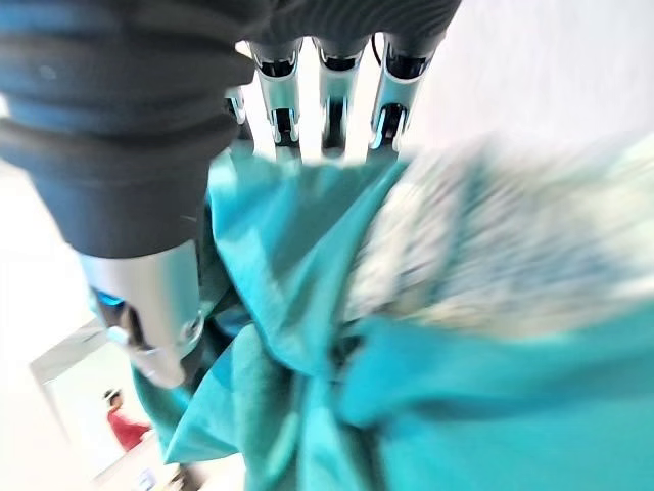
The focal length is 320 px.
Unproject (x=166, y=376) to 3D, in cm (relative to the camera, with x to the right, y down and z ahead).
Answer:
(-4.6, 3.7, 10.3)

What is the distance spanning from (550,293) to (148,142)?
0.092m

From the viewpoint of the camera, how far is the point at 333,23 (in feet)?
0.251

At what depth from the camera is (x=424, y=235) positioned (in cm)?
8.1

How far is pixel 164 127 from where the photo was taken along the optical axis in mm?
61

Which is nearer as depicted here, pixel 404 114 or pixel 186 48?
pixel 186 48

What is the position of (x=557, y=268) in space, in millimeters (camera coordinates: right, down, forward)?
(57, 2, 75)

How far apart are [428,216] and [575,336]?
0.042m

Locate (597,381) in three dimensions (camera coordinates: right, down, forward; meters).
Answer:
(0.067, 0.028, 0.075)

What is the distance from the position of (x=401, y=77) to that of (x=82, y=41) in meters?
0.108

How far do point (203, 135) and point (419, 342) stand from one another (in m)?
0.073

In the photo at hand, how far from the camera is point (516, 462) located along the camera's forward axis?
79 millimetres

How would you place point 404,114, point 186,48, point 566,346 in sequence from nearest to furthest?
1. point 186,48
2. point 566,346
3. point 404,114

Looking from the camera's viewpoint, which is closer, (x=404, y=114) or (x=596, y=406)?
(x=596, y=406)

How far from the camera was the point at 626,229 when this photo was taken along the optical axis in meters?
0.066

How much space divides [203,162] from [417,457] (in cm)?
9.0

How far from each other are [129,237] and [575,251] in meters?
0.100

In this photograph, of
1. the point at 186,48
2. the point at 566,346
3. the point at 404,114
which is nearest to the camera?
the point at 186,48

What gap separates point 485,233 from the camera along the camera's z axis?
0.078 meters

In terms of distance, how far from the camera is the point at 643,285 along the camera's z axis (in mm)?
60

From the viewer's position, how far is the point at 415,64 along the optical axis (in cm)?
10.7

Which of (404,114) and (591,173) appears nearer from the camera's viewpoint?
(591,173)

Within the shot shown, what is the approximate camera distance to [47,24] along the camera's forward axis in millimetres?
43
